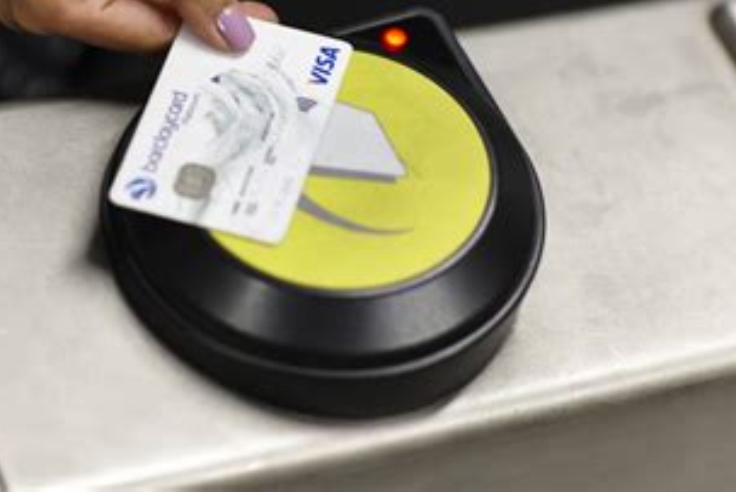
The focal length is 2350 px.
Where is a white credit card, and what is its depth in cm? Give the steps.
Position in the image: (233, 132)
Opposite edges: (144, 212), (337, 39)
Apparent size = √((337 - 144)² + (212 - 39)²) = 259 px
Physical size ≈ 8.3 cm
Depth = focal length · physical size / apparent size = 2350 · 8.3 / 259 = 75.3 cm
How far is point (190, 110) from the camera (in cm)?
75.9
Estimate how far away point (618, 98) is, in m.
0.830
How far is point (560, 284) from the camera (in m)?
0.766
